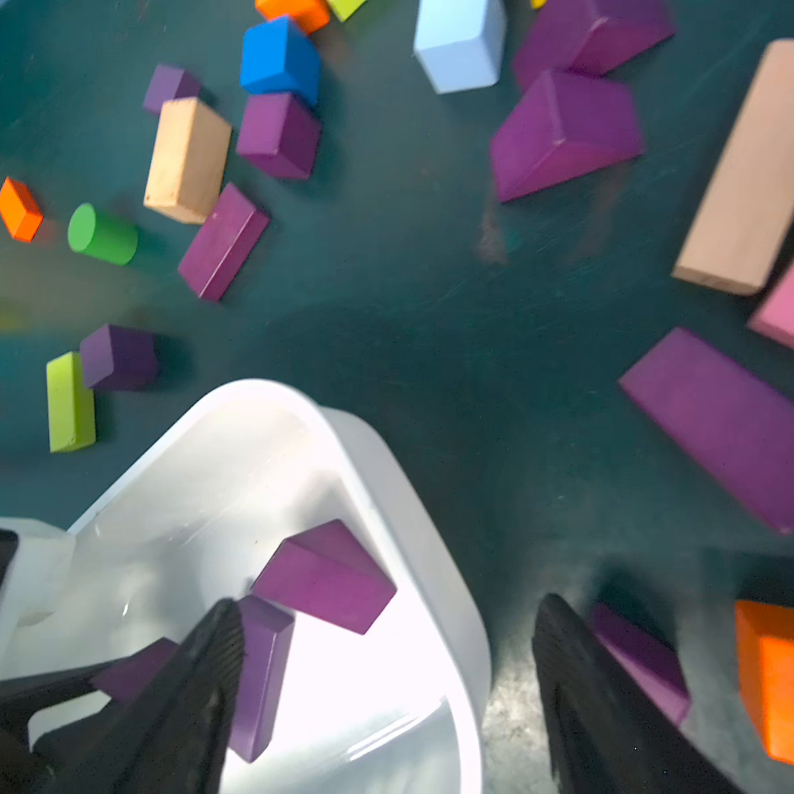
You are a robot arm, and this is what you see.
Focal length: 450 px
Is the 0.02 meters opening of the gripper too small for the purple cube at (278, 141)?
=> yes
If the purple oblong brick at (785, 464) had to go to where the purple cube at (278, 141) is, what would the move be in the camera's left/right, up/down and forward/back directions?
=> 0.170 meters left, then 0.135 meters up, then 0.095 meters forward
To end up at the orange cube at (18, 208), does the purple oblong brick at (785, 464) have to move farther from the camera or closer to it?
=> farther
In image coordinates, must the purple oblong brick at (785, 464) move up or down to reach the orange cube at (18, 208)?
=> up
